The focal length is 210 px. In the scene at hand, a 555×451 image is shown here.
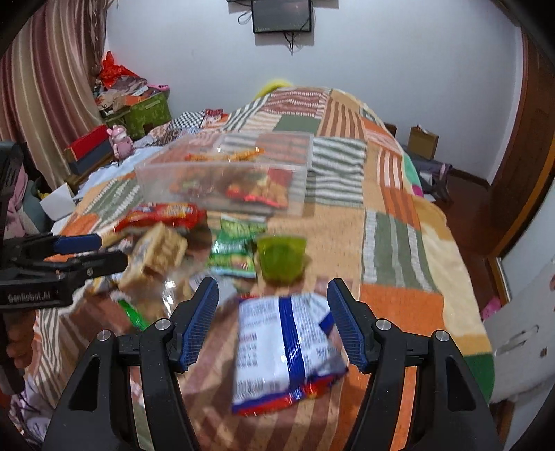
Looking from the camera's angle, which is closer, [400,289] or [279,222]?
[400,289]

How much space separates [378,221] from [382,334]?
0.23 meters

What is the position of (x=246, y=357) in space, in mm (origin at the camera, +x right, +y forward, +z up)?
(-17, 129, -88)

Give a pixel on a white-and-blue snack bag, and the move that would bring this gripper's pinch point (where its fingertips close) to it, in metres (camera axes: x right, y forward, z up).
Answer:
(284,350), offset (0.008, -0.003, -0.043)

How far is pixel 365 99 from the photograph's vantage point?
1.26m

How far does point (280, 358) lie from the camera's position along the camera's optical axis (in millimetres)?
123

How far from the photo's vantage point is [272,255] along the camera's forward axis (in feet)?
0.67

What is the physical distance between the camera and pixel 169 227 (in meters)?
0.21

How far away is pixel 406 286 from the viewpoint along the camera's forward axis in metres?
0.19

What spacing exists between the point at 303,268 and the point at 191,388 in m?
0.16

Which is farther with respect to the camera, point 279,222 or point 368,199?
point 368,199

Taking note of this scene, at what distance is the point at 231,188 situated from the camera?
26.8 cm

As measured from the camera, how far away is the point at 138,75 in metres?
1.33

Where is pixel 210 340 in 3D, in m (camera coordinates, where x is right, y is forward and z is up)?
(-0.051, 0.159, -0.092)

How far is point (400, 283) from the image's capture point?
7.44 inches

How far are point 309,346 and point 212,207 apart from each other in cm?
23.0

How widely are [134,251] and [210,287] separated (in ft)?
0.51

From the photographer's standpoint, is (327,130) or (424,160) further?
(424,160)
